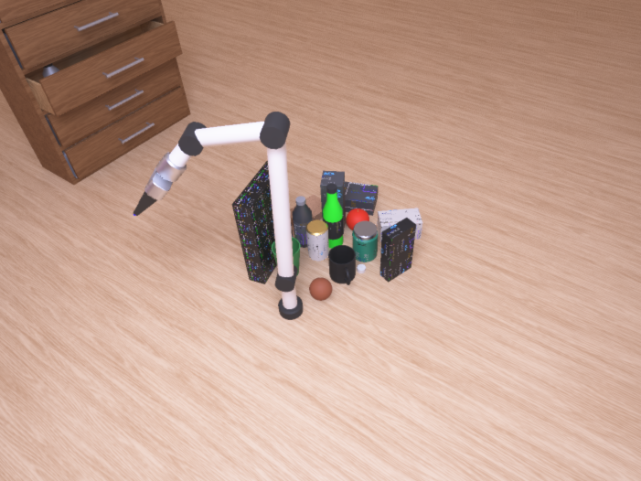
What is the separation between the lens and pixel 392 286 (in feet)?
4.821

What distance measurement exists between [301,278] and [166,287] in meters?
0.405

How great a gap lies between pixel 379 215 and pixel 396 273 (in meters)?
0.210

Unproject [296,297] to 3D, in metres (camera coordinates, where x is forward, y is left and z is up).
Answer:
(1.414, 0.067, -0.162)

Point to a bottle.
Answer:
(333, 217)

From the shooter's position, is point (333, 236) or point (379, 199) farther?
point (379, 199)

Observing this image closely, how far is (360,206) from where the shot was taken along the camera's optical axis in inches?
65.87

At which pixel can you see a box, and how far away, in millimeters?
(397, 249), 1401 millimeters

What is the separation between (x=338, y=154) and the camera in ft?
6.404

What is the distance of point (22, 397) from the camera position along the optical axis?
50.40 inches

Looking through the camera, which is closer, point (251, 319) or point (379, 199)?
point (251, 319)

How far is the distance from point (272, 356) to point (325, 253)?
0.370 m

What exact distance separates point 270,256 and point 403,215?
1.458 ft

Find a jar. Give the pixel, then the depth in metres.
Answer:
(365, 240), 1.473 metres

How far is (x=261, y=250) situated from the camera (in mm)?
1411

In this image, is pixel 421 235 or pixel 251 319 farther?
pixel 421 235

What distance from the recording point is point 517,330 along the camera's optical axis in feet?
4.399

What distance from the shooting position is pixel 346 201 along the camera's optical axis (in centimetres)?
167.5

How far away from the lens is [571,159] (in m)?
1.858

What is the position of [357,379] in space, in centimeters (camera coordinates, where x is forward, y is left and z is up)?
(126.5, -9.5, -35.1)
